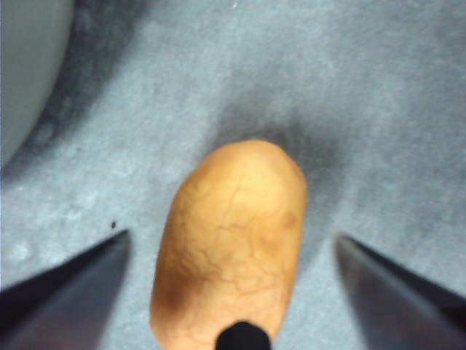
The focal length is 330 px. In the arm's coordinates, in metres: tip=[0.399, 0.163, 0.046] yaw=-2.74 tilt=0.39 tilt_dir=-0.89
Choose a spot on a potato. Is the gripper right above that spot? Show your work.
Potato: at (229, 248)
Going straight down, the gripper lands at: (238, 237)
Offset right in the image ≈ -0.001 m
Offset up in the image ≈ 0.000 m
Image right, in the arm's axes = (cos(yaw), sin(yaw)) = (cos(-2.74), sin(-2.74)) = (-0.920, -0.391)
Image up, in the arm's axes = (-sin(yaw), cos(yaw)) = (0.391, -0.920)
Move = offset right × image right + offset up × image up = -0.001 × (-0.920, -0.391) + 0.000 × (0.391, -0.920) = (0.001, 0.000) m
New position = tip + move = (0.399, 0.163) + (0.001, 0.000) = (0.400, 0.163) m
Length of the move = √(0.001² + 0.000²) = 0.001 m
Lined up (within 0.02 m)? 0.001 < 0.02, so yes
